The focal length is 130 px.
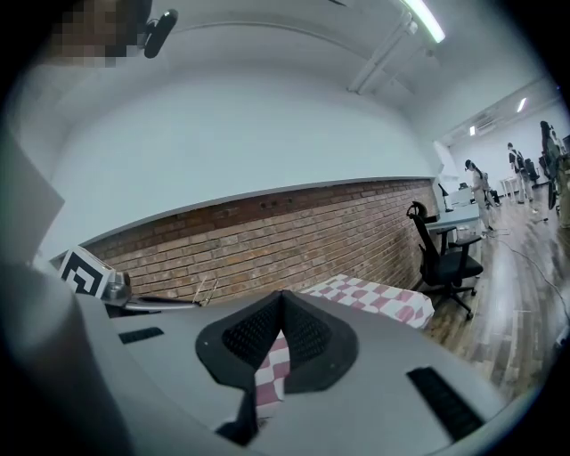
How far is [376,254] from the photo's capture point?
3.523ft

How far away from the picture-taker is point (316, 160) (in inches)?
34.58

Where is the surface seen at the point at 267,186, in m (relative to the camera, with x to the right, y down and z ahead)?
(-0.106, -0.232, 0.760)

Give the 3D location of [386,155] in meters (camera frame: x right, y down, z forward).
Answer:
(1.088, -0.768, 1.155)

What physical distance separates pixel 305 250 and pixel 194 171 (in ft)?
2.790

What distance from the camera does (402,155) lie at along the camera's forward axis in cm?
127.3

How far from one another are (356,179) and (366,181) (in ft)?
0.559

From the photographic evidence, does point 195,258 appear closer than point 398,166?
Yes

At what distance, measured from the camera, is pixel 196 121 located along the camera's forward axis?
0.688 m

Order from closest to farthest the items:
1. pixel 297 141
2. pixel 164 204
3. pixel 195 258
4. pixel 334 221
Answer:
pixel 164 204, pixel 195 258, pixel 297 141, pixel 334 221

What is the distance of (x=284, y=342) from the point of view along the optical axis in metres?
0.415

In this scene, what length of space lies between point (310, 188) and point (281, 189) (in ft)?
0.903

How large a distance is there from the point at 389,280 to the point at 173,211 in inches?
71.95

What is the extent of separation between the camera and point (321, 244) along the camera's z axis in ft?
3.082

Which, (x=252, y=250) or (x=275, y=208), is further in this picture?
(x=275, y=208)

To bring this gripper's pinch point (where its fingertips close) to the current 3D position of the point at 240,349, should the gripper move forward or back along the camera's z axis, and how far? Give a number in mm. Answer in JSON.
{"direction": "back", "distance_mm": 51}

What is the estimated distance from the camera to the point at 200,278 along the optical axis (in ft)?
2.330

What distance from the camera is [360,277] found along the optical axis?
0.993 metres

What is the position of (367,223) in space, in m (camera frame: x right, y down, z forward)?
(0.720, -0.031, 1.090)

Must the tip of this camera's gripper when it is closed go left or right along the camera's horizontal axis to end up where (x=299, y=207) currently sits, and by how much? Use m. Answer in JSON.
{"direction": "right", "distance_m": 0.103}

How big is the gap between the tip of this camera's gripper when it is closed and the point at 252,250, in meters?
0.743

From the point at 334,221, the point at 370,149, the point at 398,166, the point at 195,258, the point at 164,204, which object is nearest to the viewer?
the point at 164,204

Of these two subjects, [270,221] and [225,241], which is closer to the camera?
[225,241]

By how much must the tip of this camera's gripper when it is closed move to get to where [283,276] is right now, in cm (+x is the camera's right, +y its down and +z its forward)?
(-0.8, 27.0, 73.3)

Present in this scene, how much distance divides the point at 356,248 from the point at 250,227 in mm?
837

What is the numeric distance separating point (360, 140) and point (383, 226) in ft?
2.825

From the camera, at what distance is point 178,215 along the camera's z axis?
723mm
